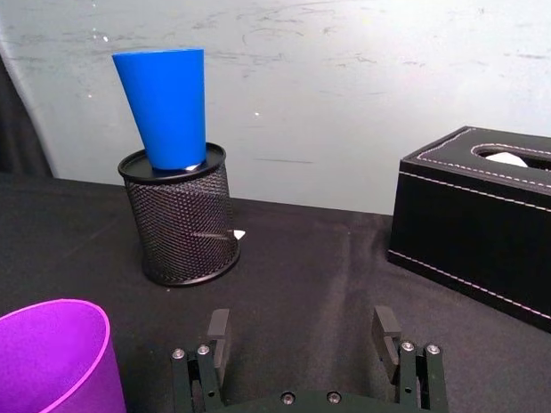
Estimate depth: the purple cup seen at [45, 357]. Answer in meters. around 0.159 m
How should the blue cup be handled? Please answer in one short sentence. Grip it gently by its sides and lift it straight up so that the mesh holder beneath is not knocked over.
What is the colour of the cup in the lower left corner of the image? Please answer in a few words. Bright purple.
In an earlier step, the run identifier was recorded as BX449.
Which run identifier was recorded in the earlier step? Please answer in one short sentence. The recorded run identifier was BX449.
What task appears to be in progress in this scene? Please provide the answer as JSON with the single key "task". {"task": "manipulating cups on a table with a two-fingered gripper"}
